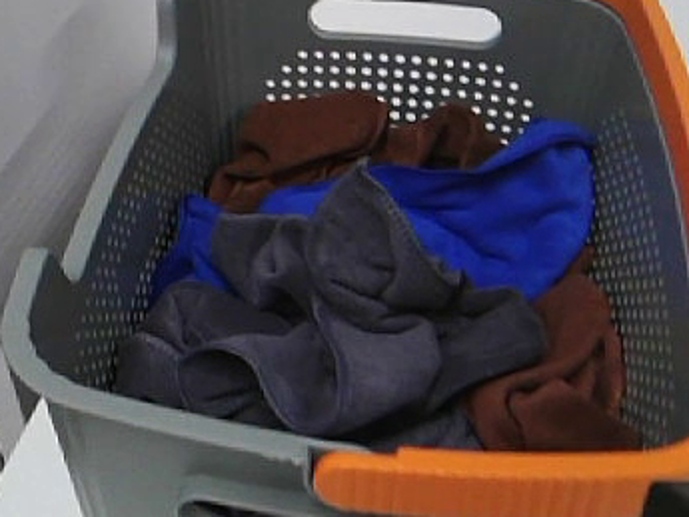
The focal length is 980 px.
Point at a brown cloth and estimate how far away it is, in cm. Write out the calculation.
Position in the image: (304, 140)
Opposite edges: (226, 163), (474, 112)
Size in pixels = sqrt((474 - 226)**2 + (163 - 112)**2) = 253 px
Physical size ~ 16.1 cm
Depth = focal length * physical size / size in pixels = 980 * 16.1 / 253 = 62.4 cm
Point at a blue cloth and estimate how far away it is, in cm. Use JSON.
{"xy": [508, 220], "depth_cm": 57.8}
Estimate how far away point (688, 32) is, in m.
0.871
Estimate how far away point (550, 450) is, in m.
0.421
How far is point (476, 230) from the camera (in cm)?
59.0
